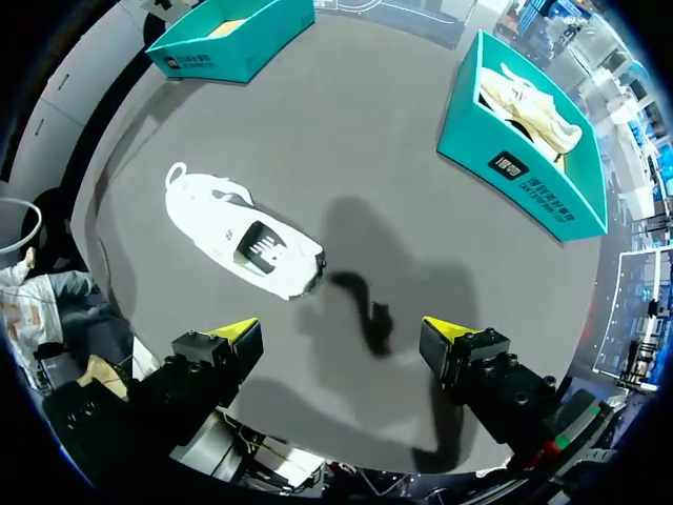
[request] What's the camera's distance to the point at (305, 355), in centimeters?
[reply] 30.7 centimeters
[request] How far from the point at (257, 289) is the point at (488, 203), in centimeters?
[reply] 41.1 centimeters
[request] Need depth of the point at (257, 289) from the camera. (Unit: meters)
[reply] 0.318 meters
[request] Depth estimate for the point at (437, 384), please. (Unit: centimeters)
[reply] 29.6 centimeters
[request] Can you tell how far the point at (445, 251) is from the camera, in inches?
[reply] 12.6 inches
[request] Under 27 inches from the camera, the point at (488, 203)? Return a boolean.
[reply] true
